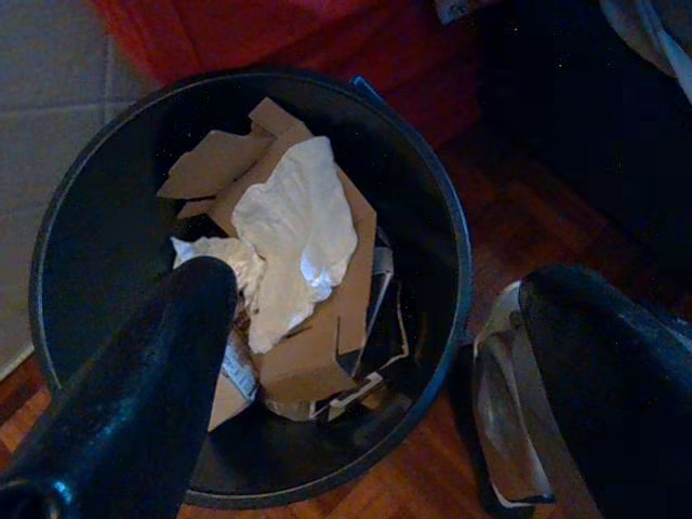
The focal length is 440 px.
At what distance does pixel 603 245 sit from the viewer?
505 mm

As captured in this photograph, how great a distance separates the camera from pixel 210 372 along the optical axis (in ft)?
0.268

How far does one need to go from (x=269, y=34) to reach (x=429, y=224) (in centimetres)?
14.6

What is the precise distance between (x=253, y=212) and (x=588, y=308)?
30.1 cm

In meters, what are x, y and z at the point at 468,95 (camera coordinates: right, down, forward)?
(0.130, -0.182, 0.489)

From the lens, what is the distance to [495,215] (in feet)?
1.731

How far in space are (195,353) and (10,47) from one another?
0.270 m

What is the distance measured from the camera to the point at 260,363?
34.2 centimetres

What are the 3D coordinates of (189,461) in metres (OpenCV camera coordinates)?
(-0.027, 0.034, 0.073)

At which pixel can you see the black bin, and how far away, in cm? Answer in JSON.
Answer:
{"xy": [433, 207], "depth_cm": 26.8}

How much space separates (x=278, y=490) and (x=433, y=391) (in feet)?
0.309

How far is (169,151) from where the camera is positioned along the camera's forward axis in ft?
0.993

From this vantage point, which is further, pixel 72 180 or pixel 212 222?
pixel 212 222

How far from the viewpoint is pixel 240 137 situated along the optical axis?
0.288 m

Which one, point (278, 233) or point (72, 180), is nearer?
point (72, 180)

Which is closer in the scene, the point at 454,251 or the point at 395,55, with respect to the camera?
the point at 454,251

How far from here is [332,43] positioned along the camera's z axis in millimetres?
283

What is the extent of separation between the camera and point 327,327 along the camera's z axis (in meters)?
0.295
